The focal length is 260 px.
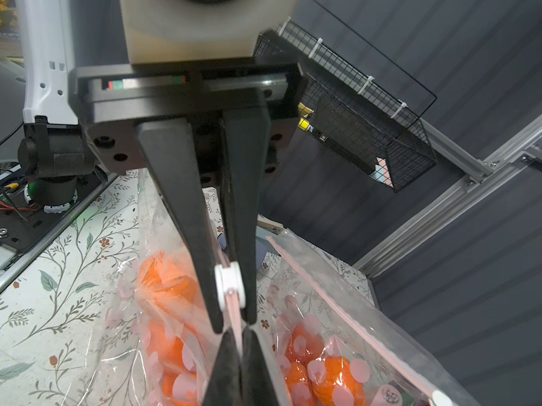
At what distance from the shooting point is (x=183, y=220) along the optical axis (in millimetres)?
96

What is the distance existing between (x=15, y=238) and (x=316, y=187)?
618 millimetres

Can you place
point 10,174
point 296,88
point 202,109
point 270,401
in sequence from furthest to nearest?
point 10,174
point 296,88
point 202,109
point 270,401

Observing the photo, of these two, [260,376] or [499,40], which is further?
[499,40]

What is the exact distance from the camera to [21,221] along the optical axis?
0.330 metres

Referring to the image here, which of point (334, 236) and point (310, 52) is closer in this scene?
point (310, 52)

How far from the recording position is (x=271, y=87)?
0.115m

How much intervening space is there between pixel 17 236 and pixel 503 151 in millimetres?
920

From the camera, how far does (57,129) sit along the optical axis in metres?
0.303

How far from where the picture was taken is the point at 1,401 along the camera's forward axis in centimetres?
22.9

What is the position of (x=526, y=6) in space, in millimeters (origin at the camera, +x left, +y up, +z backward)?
(-436, 317, -493)

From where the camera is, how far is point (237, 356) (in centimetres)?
7.9

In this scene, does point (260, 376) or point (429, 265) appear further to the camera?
point (429, 265)

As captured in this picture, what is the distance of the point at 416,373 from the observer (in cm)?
28.7

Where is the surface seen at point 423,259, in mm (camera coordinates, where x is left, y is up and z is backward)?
(-395, -137, -728)

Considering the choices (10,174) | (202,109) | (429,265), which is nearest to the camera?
(202,109)

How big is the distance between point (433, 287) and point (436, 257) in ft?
0.241

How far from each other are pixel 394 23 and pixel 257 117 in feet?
1.787

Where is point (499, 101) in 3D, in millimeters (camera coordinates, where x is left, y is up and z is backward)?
(-458, 193, -574)

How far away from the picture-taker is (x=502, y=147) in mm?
623

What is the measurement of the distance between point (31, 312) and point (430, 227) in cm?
83.8

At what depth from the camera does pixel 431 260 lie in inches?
27.80

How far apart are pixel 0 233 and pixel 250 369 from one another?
0.427m
